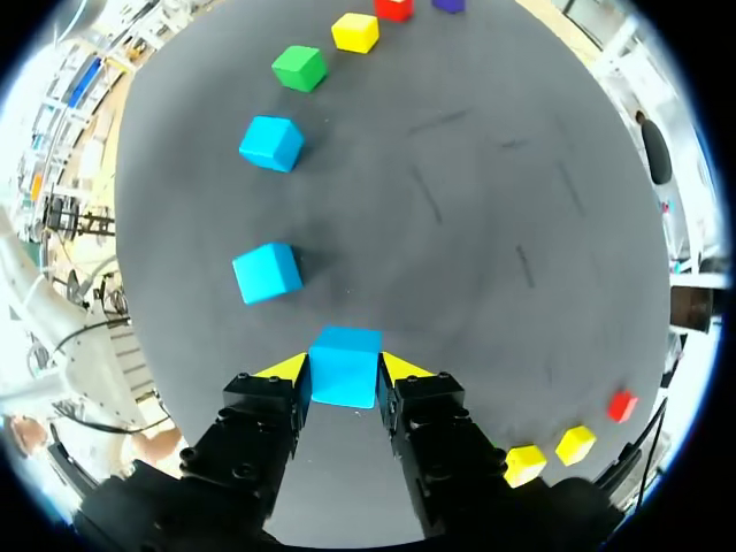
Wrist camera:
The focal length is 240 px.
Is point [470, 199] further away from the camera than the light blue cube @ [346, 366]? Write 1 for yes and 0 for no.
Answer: 1
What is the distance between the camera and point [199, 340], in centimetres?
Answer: about 17.6cm
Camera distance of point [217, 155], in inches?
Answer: about 6.8in
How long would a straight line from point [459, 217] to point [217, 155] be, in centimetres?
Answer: about 20.1cm
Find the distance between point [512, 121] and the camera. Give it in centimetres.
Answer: about 13.8cm
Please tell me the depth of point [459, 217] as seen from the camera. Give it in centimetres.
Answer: about 14.7cm
